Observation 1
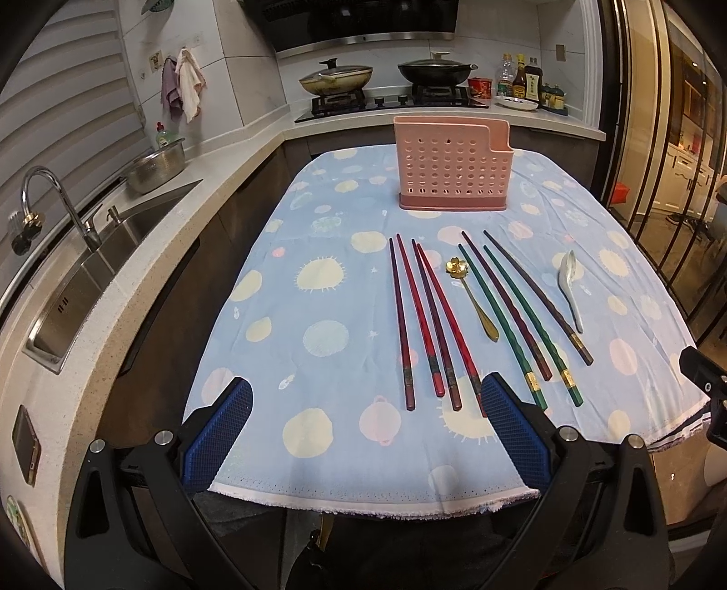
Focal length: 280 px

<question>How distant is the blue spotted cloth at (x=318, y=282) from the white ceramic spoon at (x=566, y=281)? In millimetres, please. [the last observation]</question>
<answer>316 millimetres</answer>
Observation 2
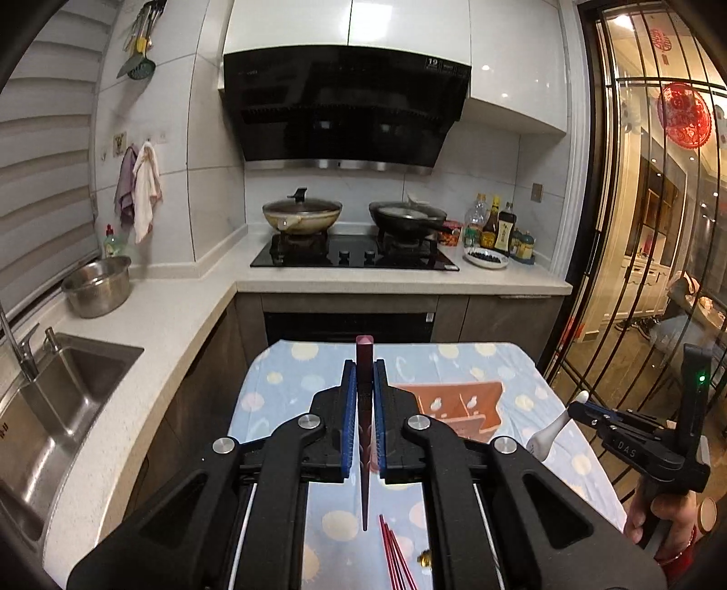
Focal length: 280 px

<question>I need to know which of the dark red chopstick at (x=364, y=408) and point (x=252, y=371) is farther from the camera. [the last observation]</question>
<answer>point (x=252, y=371)</answer>
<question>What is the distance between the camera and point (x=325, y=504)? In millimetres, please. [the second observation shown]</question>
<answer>310 millimetres</answer>
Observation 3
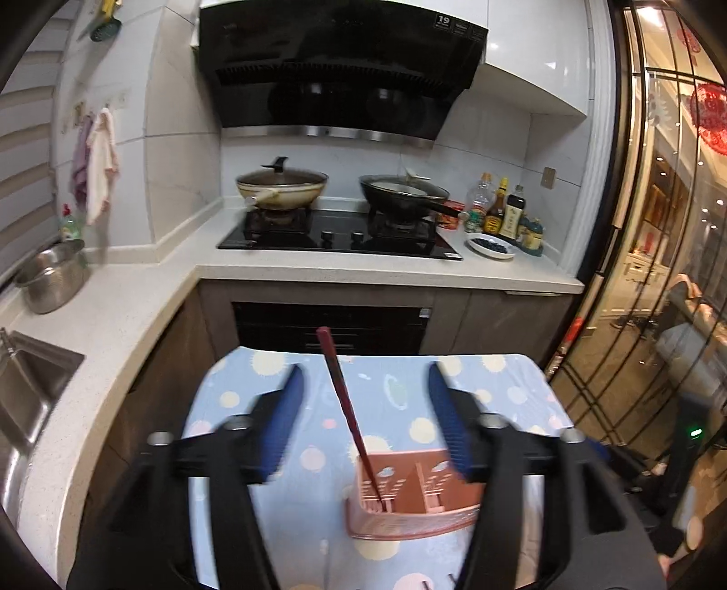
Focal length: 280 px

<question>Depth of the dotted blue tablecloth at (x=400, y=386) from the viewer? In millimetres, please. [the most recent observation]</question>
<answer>467 millimetres</answer>
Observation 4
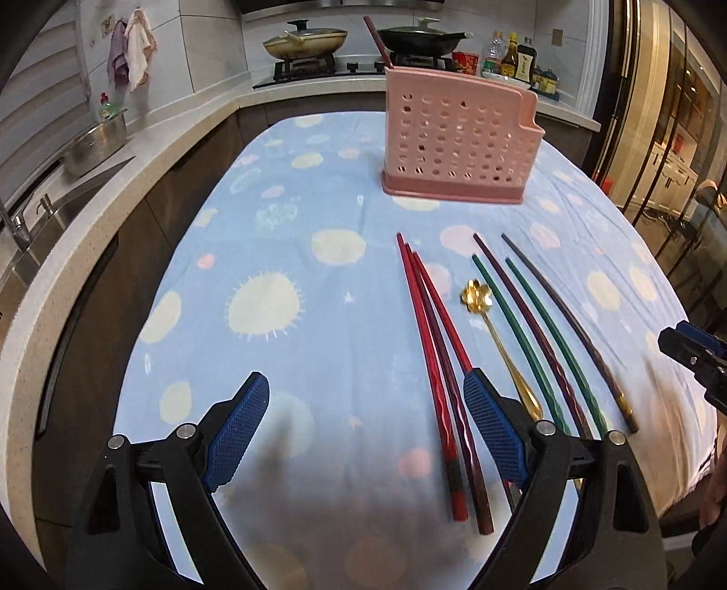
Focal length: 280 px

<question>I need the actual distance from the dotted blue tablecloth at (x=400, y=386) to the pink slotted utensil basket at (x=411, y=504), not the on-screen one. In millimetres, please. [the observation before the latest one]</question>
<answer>247 millimetres</answer>
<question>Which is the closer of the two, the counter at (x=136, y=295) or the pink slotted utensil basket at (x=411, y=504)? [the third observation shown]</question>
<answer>the pink slotted utensil basket</answer>
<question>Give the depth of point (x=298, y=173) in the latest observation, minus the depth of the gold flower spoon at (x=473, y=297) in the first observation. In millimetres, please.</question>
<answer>51 millimetres</answer>
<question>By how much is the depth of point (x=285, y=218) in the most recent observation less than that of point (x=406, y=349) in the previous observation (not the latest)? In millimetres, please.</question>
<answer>625 millimetres</answer>
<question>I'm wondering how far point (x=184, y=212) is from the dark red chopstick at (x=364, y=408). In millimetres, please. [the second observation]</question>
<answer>870 millimetres</answer>
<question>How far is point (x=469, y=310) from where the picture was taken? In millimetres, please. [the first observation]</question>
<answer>284 millimetres</answer>
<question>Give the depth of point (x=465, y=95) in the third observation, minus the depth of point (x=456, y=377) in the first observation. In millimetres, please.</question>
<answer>740 millimetres</answer>
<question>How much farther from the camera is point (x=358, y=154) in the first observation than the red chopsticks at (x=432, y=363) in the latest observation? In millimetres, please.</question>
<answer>458 millimetres</answer>
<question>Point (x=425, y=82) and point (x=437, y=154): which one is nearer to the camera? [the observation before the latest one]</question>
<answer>point (x=425, y=82)</answer>
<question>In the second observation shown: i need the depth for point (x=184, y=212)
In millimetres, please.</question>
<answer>712 millimetres</answer>
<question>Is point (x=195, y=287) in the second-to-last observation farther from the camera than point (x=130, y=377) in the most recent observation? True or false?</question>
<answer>true</answer>
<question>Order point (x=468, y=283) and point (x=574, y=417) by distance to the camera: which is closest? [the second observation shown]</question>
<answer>point (x=574, y=417)</answer>
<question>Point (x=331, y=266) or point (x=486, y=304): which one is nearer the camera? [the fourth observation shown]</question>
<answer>point (x=486, y=304)</answer>
